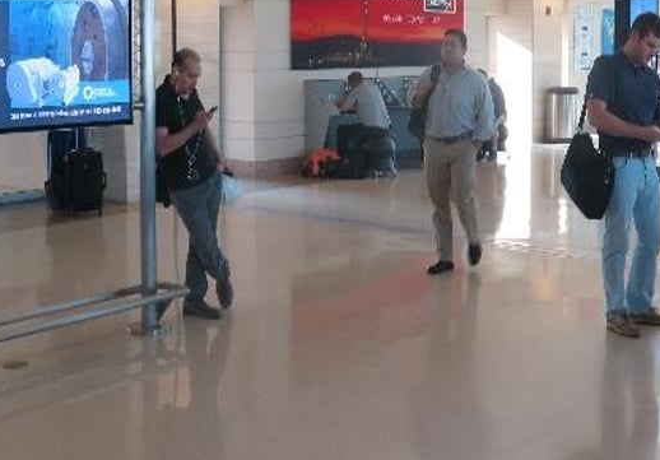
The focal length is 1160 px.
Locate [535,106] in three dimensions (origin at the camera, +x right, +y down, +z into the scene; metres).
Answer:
(3.40, -2.04, 19.17)

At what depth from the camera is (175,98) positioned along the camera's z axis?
21.5 feet

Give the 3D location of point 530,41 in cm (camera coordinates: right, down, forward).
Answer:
(327, -308, 1886)

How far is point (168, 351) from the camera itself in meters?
6.24

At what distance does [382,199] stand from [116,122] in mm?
6158

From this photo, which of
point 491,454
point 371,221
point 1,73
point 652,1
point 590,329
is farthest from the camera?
point 652,1

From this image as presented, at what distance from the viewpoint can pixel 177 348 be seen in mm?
6287

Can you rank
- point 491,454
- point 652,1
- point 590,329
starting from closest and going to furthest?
point 491,454 < point 590,329 < point 652,1

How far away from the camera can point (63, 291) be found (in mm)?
7699

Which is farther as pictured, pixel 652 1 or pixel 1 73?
pixel 652 1

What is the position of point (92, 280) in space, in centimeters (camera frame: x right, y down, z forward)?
(-163, 35, 800)

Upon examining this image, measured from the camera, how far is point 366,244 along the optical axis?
9435mm

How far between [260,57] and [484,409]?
942 cm

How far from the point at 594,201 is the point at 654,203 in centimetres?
37

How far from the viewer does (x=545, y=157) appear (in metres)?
16.7

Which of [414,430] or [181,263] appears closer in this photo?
[414,430]

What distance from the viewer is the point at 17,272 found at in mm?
8337

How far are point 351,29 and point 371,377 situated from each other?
10.2 metres

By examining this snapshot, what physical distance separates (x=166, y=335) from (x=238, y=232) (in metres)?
3.49

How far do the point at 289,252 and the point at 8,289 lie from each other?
7.40 feet

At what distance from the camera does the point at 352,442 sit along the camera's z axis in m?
4.80

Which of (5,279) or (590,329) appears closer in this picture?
(590,329)

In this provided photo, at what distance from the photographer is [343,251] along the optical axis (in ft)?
29.9
